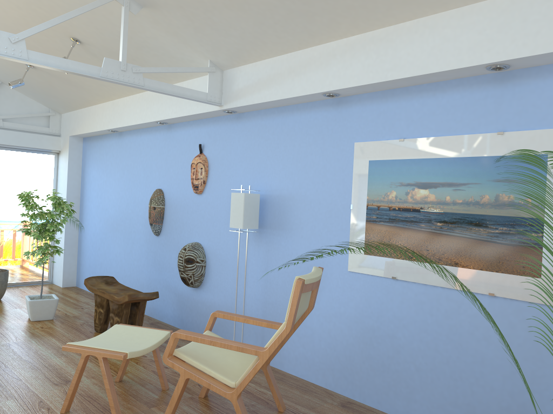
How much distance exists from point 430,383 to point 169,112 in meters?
3.54

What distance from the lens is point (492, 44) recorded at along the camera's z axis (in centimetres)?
260

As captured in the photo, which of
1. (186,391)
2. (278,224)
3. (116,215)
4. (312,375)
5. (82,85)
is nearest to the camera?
(186,391)

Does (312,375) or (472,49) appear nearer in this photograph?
(472,49)

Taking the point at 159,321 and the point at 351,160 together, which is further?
the point at 159,321

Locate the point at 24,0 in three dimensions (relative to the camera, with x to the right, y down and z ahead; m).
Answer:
(-2.24, -1.84, 4.25)

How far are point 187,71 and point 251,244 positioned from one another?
1.59 m

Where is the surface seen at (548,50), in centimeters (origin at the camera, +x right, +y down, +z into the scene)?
(136, -78, 240)

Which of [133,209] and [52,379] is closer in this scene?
[52,379]

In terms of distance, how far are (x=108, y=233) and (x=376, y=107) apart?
4.32m

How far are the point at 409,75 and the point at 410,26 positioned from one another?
11.9 inches

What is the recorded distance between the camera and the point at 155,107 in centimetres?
517

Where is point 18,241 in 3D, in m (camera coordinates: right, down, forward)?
(-3.72, 0.49, 6.90)

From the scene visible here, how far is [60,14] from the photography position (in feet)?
14.1

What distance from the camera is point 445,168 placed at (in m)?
2.97

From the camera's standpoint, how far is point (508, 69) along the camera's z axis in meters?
2.71

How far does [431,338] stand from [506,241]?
0.78m

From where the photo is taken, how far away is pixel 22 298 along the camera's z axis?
6117mm

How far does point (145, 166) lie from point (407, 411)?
3.98 m

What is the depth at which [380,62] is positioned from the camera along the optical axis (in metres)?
3.11

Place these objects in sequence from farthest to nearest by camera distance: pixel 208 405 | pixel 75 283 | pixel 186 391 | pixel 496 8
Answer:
pixel 75 283, pixel 186 391, pixel 208 405, pixel 496 8

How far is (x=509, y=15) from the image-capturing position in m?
2.54

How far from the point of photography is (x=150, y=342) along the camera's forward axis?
324 centimetres
